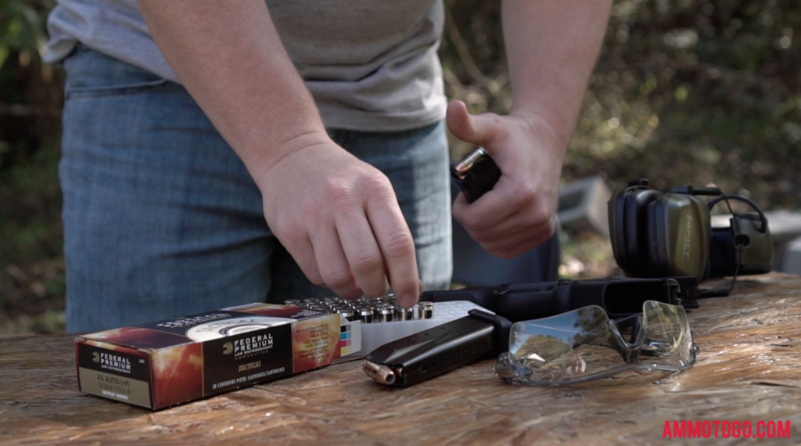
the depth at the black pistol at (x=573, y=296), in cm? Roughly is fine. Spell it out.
eighty-one centimetres
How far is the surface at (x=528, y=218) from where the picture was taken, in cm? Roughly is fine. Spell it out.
ninety-four centimetres
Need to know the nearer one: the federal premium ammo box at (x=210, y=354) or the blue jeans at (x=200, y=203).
the federal premium ammo box
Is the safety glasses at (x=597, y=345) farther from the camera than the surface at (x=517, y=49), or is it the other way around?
the surface at (x=517, y=49)
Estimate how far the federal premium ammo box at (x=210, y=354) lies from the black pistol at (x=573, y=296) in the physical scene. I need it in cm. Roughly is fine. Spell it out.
twenty-six centimetres
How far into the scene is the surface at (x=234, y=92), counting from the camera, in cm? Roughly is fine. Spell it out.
eighty centimetres
